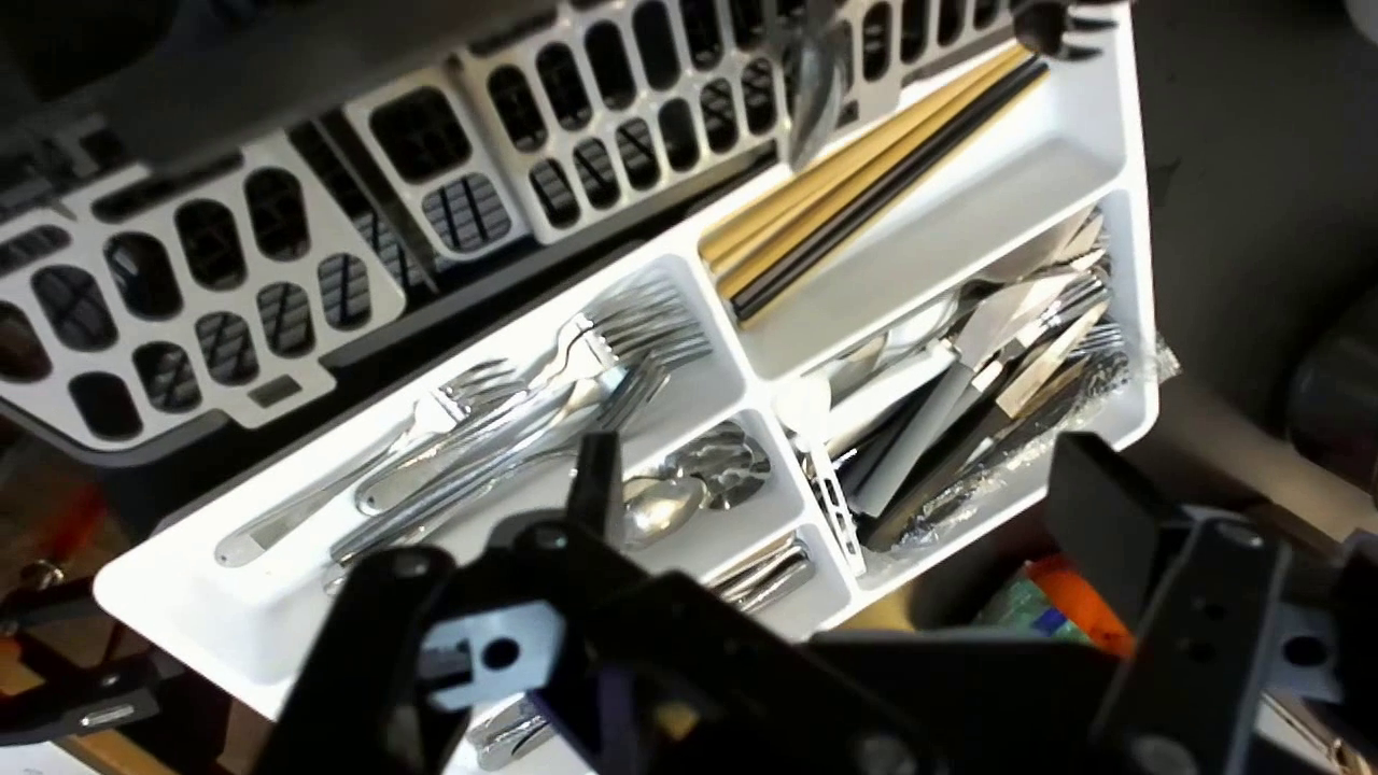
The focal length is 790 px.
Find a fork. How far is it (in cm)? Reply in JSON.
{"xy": [486, 383], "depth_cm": 36.6}
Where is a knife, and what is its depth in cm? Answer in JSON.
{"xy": [997, 416], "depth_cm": 46.2}
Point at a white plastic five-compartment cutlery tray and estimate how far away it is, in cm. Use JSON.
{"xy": [1055, 163], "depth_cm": 40.2}
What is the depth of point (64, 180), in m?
0.153
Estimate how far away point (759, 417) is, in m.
0.392
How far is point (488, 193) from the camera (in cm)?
21.3
